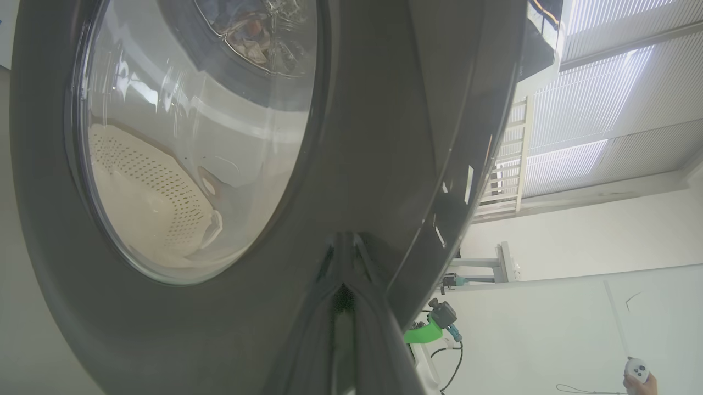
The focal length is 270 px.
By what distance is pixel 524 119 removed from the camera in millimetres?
1495

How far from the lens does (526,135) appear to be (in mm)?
1554
